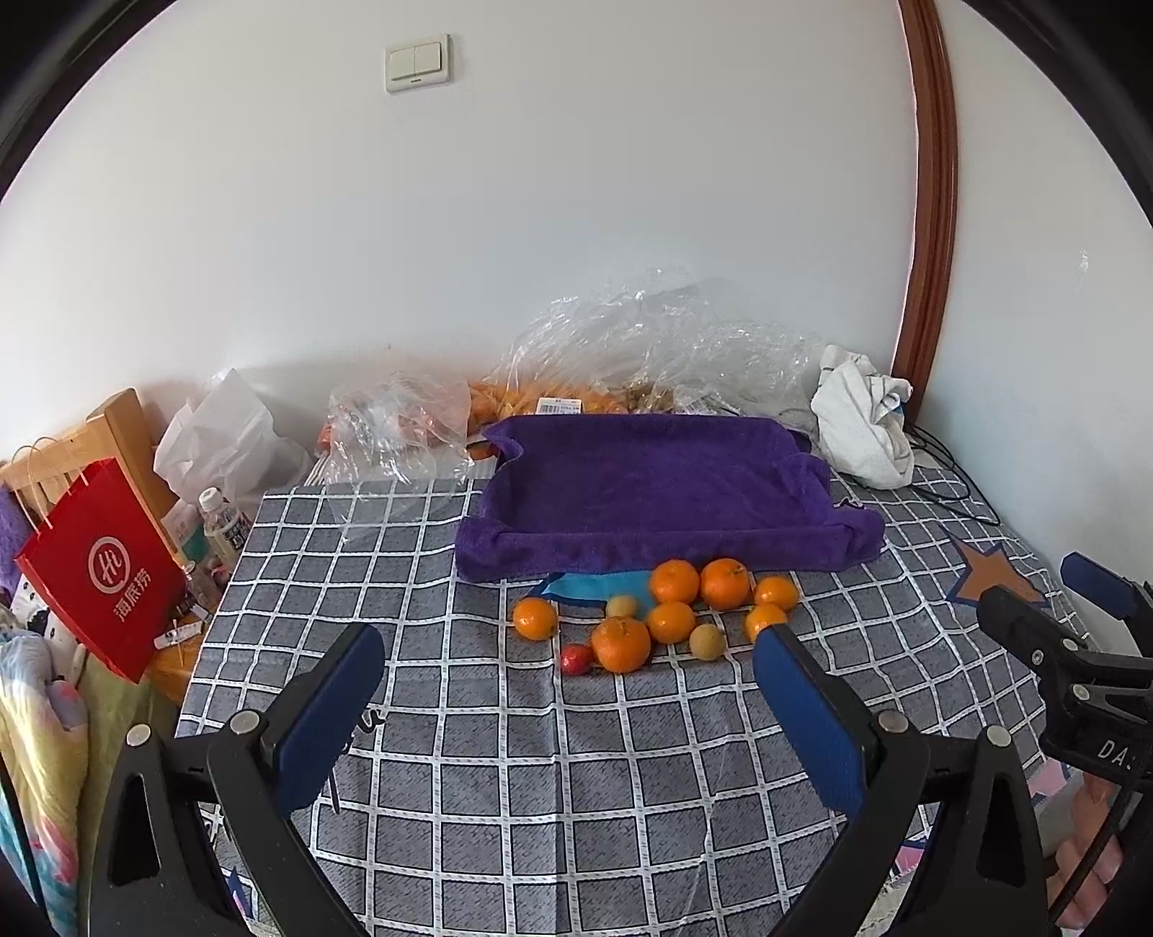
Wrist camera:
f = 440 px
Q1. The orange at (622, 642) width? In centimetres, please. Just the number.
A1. 4.0

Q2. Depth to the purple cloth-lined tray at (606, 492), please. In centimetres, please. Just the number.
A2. 44.9

